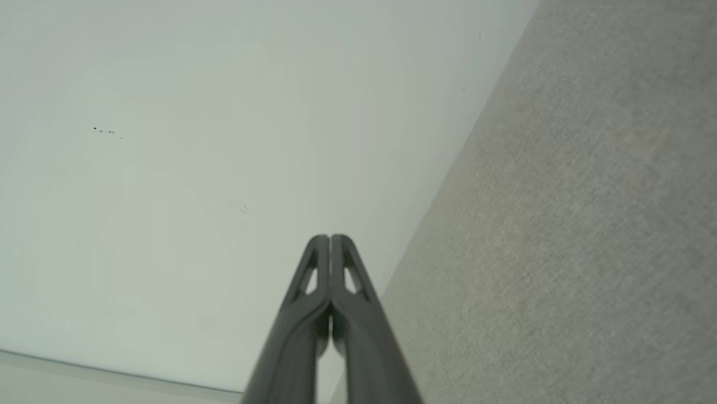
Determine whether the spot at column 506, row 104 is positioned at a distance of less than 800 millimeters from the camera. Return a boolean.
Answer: true
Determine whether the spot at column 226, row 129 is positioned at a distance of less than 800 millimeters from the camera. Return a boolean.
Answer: true
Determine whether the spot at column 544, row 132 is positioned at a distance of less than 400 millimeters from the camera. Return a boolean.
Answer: true
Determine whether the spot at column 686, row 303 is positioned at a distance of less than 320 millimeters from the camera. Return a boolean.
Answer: true
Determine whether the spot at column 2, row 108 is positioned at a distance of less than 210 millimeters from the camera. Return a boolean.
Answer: false
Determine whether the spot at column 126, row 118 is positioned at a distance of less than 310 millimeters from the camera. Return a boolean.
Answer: false
